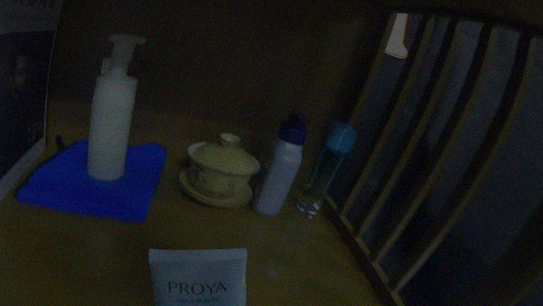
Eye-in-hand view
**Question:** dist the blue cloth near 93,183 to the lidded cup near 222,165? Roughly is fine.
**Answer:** 13 centimeters.

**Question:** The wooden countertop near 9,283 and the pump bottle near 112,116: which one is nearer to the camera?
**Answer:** The wooden countertop.

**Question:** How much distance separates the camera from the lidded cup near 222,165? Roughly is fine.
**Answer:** 33 centimeters.

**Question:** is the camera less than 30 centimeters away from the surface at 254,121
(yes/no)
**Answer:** No.

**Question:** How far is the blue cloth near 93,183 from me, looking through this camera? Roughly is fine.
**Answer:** 29 centimeters.

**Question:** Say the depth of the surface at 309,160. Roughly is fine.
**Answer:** 49 centimeters.

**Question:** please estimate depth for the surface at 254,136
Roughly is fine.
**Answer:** 46 centimeters.

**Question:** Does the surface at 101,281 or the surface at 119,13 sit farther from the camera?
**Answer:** The surface at 119,13.

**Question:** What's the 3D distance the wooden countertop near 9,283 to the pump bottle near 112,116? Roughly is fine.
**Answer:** 20 centimeters.

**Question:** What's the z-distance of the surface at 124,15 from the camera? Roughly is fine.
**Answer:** 33 centimeters.

